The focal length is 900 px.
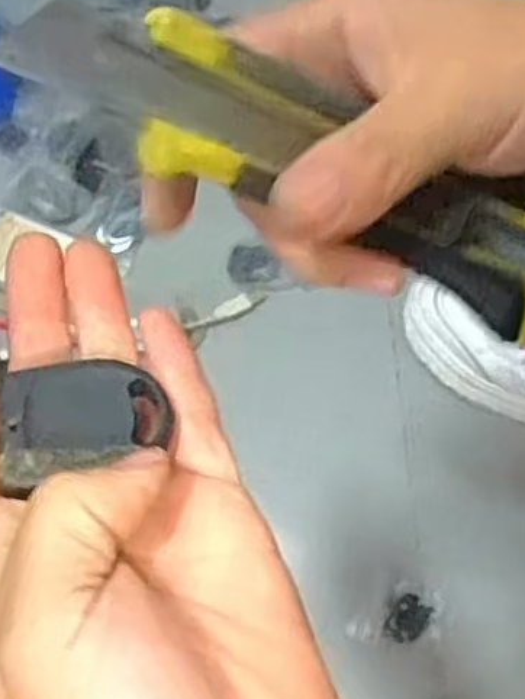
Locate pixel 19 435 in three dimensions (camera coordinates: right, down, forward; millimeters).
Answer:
(-54, 19, 204)

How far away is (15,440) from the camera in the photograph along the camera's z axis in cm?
20.3

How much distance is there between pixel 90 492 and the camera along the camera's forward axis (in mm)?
179

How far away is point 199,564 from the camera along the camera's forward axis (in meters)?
0.20

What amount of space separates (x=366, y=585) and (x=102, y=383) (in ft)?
1.63

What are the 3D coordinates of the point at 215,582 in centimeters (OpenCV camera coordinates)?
(-1.0, 5.0, 19.6)

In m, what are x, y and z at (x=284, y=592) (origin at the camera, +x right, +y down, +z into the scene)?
(0.005, 0.053, 0.198)

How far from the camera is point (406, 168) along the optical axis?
7.26 inches

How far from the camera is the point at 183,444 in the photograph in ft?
0.70

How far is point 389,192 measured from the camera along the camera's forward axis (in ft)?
0.60

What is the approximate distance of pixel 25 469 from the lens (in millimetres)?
199

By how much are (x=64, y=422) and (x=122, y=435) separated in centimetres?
1.4

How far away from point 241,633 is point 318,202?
0.09m

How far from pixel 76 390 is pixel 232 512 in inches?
1.80

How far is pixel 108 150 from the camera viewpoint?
0.77 meters

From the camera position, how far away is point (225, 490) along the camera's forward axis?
0.21m

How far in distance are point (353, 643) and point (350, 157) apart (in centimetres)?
52.9

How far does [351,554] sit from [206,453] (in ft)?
1.59
